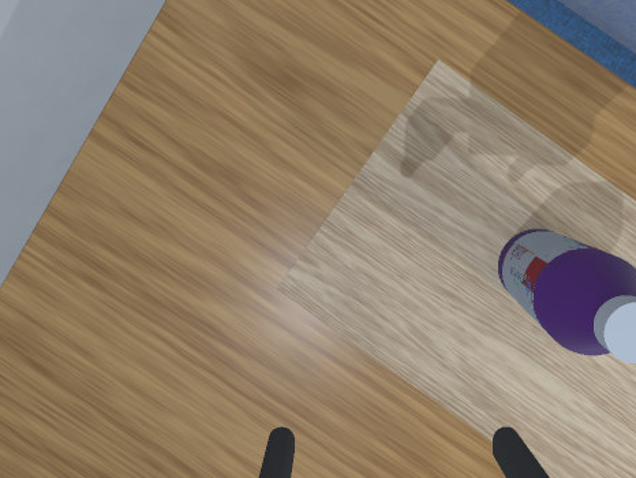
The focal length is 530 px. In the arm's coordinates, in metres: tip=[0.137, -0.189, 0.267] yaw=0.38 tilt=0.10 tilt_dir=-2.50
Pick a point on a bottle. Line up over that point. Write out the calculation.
Bottle: pixel (583, 297)
Spot straight below the gripper: (388, 274)
Offset right in the image ≈ 0.102 m
Offset up in the image ≈ 0.020 m (measured parallel to the ground, though from here the point appears below the landing spot)
Image right, in the arm's axes = (cos(yaw), sin(yaw)) = (cos(0.38), sin(0.38)) = (0.929, 0.371)
Image up, in the arm's axes = (-sin(yaw), cos(yaw)) = (-0.371, 0.929)
Move = offset right × image right + offset up × image up = 0.102 × (0.929, 0.371) + 0.020 × (-0.371, 0.929) = (0.087, 0.056) m
Target = tip + move = (0.137, -0.189) + (0.087, 0.056) = (0.224, -0.133) m
Length of the move = √(0.087² + 0.056²) = 0.103 m
Lined up already (within 0.02 m)? 0.103 ≥ 0.02, so no
